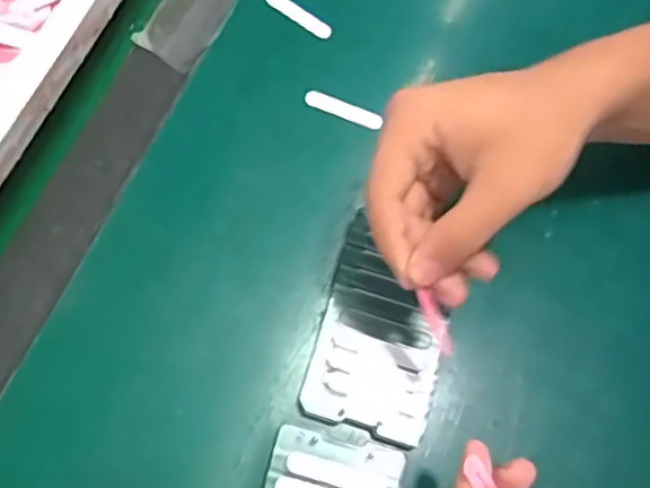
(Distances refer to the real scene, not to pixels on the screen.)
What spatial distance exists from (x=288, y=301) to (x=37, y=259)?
145 mm

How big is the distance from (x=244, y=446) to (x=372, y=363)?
0.081 meters

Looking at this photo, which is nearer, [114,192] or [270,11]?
[114,192]

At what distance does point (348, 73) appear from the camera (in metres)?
0.441

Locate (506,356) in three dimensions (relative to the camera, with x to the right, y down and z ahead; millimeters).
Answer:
(101, 63, 378)

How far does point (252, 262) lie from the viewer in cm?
38.9

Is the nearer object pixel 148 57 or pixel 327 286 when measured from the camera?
pixel 327 286

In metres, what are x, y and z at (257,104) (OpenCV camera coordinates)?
(-0.043, -0.089, 0.424)

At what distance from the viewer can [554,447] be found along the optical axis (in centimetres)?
36.2

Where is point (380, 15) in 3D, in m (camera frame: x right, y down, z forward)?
(0.038, -0.158, 0.463)

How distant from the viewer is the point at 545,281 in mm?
401

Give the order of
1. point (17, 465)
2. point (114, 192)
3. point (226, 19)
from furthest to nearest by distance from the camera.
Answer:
point (226, 19) → point (114, 192) → point (17, 465)

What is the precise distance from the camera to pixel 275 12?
1.484 ft

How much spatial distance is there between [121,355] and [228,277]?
2.89 inches

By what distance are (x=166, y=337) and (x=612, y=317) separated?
0.849 feet

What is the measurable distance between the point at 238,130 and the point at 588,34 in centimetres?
26.7

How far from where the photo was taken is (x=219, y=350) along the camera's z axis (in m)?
0.369

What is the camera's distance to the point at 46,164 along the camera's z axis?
1.314ft

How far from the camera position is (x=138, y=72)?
1.390ft

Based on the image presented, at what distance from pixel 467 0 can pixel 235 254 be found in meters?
0.254

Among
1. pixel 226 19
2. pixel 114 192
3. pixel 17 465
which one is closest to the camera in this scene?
pixel 17 465

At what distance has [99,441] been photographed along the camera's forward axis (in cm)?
34.6

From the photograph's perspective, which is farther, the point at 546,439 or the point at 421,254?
the point at 546,439
